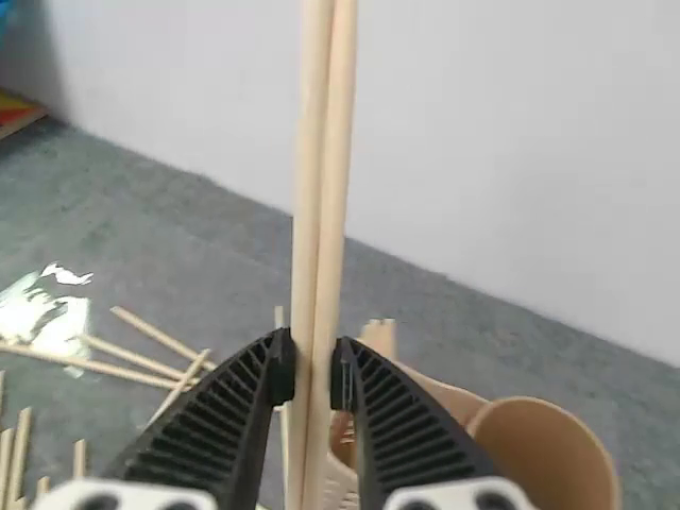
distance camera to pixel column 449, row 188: 50.7 cm
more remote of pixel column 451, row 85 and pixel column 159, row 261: Pixel column 159, row 261
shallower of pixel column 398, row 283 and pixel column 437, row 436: Pixel column 437, row 436
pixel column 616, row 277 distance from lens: 50.5 cm
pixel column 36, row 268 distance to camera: 48.0 cm
